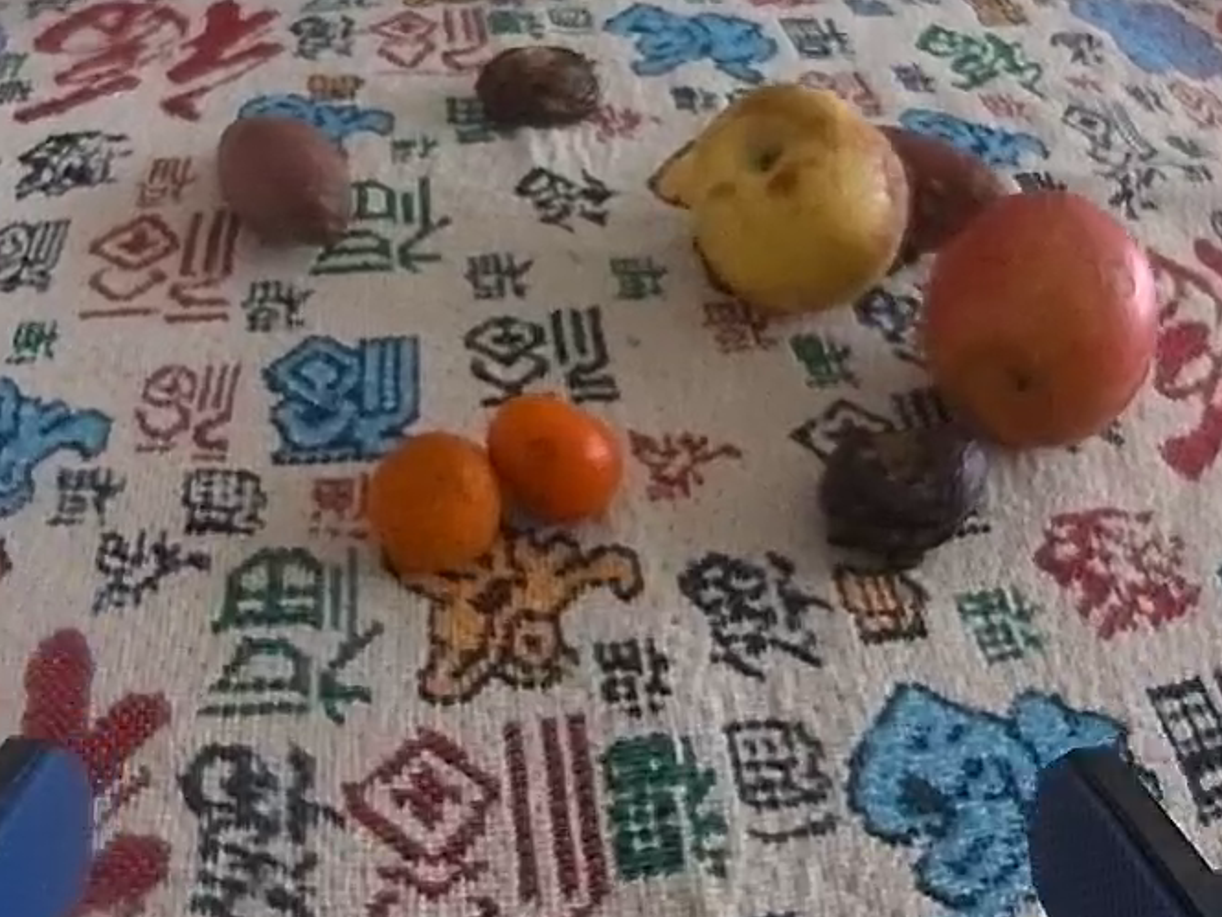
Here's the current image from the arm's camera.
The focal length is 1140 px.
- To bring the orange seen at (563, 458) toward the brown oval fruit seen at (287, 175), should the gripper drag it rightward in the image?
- No
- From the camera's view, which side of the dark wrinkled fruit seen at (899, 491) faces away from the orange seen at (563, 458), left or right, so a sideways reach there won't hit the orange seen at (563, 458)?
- Right
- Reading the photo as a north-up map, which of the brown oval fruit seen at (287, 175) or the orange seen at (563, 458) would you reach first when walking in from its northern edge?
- The brown oval fruit
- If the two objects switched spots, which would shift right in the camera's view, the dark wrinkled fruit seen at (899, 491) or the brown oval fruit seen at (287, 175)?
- The brown oval fruit
